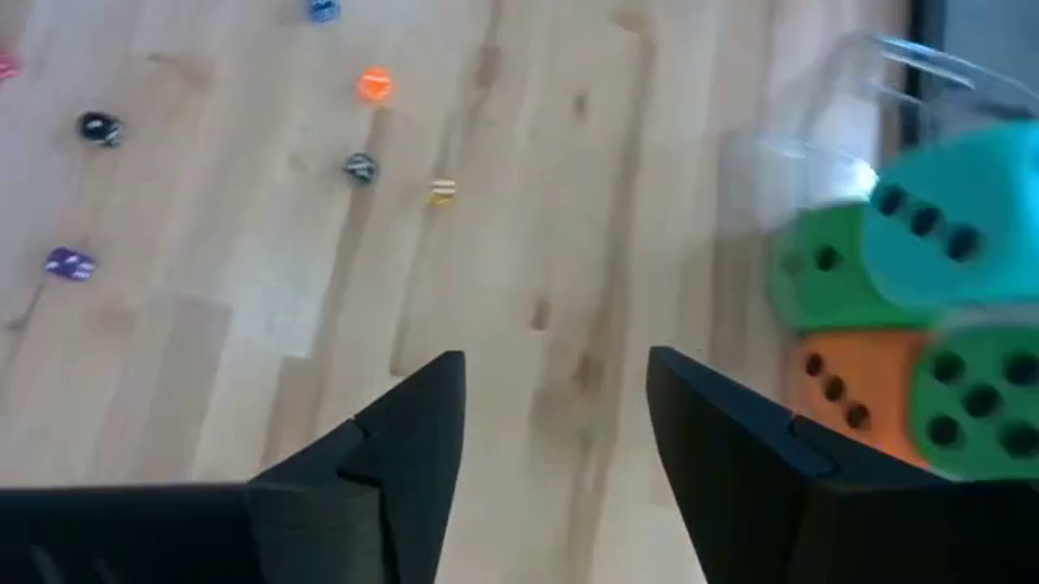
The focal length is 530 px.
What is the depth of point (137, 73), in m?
0.283
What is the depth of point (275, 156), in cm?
29.8
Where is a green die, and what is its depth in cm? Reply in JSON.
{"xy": [823, 294], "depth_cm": 32.5}
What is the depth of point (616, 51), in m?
0.368
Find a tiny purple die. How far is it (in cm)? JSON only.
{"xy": [70, 265], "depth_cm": 25.6}
